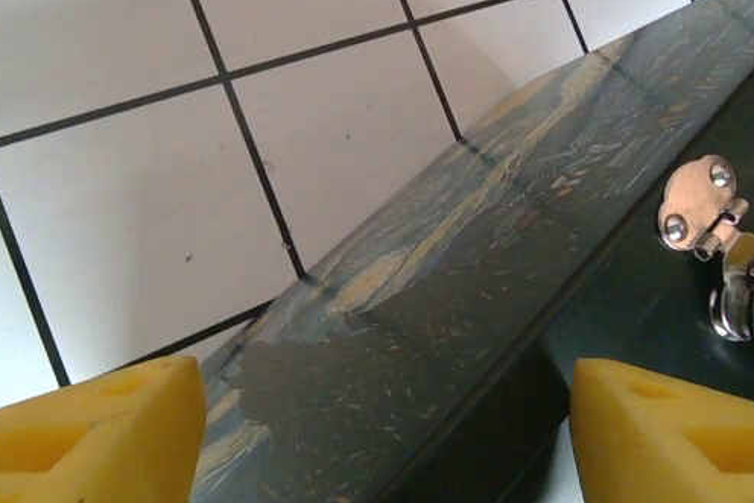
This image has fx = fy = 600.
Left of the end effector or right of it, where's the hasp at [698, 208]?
Right, no doubt.

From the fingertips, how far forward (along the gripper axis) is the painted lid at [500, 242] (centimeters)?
4.6 cm from the fingertips.

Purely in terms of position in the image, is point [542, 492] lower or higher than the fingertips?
In the image, point [542, 492] appears lower than the fingertips.

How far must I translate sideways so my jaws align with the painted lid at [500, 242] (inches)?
Close to 1.1 in to the right.

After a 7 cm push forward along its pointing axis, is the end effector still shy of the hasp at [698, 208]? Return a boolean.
False

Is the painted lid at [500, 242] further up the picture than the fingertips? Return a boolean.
True.

